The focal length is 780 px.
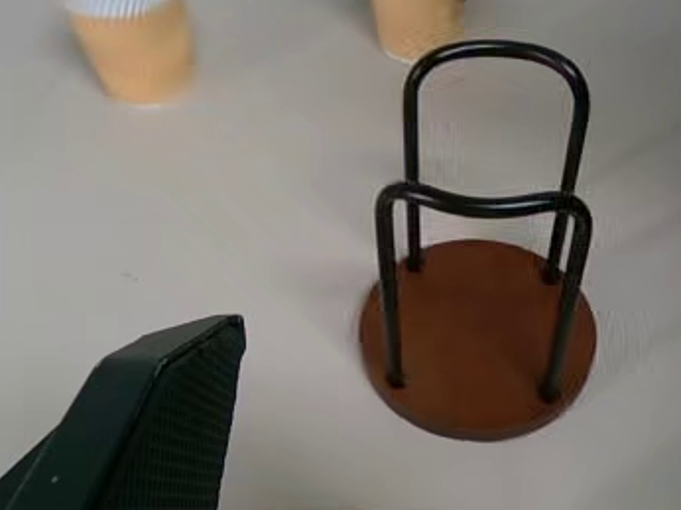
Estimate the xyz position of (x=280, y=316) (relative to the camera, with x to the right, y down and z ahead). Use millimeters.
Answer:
(-27, 29, 367)

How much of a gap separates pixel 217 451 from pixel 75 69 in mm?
469

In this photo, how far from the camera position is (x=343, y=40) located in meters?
0.506

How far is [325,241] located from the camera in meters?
0.395

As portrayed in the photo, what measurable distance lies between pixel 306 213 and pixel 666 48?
0.252 metres

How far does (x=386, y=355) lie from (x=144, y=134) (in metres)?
0.228

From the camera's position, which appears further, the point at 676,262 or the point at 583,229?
the point at 676,262

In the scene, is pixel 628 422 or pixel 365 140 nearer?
pixel 628 422

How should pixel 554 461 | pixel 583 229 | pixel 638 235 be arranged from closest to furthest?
pixel 583 229 < pixel 554 461 < pixel 638 235

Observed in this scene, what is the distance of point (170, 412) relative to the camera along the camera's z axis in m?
0.078

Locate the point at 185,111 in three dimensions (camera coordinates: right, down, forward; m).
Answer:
(-0.091, -0.086, 0.476)

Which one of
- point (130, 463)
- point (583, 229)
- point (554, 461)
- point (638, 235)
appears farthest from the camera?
point (638, 235)

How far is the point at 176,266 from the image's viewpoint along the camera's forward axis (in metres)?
0.393

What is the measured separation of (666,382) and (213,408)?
279mm

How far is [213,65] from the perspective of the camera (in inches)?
19.81

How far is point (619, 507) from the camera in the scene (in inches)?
11.40

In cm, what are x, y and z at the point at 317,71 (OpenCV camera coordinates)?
(-1.3, -11.3, 48.8)

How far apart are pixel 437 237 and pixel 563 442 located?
12.4cm

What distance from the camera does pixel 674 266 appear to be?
0.361m

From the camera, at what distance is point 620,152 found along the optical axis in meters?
0.416

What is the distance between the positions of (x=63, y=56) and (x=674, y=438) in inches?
17.23

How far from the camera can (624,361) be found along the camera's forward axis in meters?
0.331

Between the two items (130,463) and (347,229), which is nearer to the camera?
(130,463)
